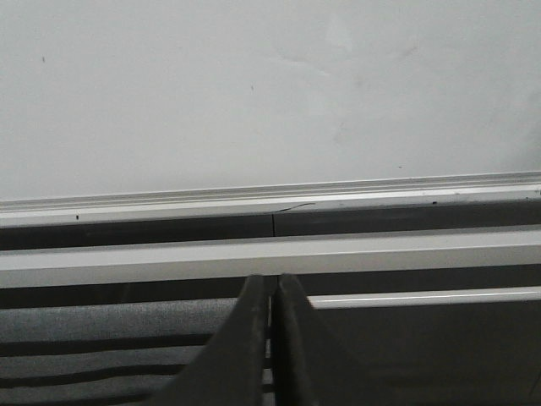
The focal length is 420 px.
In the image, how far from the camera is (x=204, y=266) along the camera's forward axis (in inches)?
11.53

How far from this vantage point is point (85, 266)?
291 mm

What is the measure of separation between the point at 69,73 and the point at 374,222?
0.663ft

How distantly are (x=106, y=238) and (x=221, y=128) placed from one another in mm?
121

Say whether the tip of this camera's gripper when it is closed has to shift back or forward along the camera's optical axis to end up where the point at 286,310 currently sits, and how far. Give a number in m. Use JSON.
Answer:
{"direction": "back", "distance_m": 0.025}

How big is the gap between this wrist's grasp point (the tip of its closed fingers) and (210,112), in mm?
140

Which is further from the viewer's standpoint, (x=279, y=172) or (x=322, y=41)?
(x=279, y=172)

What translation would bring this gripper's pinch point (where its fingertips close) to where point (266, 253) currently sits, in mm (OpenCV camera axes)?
(-3, 13, 171)

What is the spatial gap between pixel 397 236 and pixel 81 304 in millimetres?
244

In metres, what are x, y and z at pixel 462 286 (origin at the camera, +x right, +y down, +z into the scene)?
(0.143, 0.075, 0.314)

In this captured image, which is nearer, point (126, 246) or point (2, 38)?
point (2, 38)

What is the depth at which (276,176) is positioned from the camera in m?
0.254

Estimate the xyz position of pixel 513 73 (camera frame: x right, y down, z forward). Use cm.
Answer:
(12.4, -5.8, 21.6)

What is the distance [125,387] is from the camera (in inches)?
14.72

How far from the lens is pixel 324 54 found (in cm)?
21.2

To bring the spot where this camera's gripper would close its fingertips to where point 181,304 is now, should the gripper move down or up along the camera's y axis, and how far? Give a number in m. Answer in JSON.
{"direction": "down", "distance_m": 0.059}

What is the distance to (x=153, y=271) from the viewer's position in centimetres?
29.6

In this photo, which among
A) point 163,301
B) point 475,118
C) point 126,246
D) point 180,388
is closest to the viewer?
point 180,388

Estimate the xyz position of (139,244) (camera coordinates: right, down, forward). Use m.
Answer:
(-0.093, 0.041, 0.295)

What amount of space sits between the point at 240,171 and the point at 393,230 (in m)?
0.115

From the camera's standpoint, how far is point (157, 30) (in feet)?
0.676

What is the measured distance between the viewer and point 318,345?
0.256 feet

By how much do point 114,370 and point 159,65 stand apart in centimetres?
27.2

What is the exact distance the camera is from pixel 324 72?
0.217 metres

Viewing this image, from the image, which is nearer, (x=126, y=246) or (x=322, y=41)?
(x=322, y=41)

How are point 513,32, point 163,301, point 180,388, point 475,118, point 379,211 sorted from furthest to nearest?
point 163,301
point 379,211
point 475,118
point 513,32
point 180,388

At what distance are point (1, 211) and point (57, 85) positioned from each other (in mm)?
103
